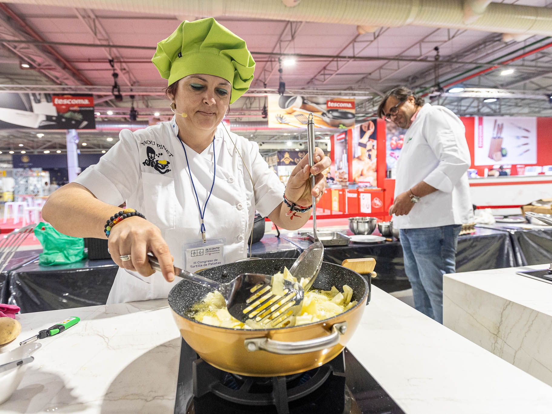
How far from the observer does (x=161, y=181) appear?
50.4 inches

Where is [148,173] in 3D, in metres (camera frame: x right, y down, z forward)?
(-0.52, -0.13, 1.26)

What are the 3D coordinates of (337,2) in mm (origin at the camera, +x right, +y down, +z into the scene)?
(854, -2840, 4366)

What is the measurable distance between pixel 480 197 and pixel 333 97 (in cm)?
424

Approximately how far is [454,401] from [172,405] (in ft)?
1.82

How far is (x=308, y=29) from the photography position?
6.73 meters

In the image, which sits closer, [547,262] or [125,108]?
[547,262]

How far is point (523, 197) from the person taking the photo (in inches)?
229

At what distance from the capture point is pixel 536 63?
9.52 meters

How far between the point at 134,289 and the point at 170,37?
99cm

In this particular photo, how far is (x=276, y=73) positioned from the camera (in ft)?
30.7

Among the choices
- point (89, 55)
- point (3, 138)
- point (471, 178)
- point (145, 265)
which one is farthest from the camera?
point (3, 138)

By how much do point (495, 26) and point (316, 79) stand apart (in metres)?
5.53

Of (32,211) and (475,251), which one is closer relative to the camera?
(475,251)

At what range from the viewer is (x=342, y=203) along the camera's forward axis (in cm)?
851

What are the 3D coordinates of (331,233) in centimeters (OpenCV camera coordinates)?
(54, 26, 304)

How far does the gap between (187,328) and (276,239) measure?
2.54 m

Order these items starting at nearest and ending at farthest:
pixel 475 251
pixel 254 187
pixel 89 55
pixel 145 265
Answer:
pixel 145 265
pixel 254 187
pixel 475 251
pixel 89 55

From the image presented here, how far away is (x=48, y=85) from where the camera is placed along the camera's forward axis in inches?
275

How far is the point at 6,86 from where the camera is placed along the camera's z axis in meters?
7.23

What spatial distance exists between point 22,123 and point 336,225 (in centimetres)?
698

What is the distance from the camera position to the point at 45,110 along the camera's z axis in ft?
22.1

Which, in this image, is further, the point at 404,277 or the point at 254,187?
the point at 404,277
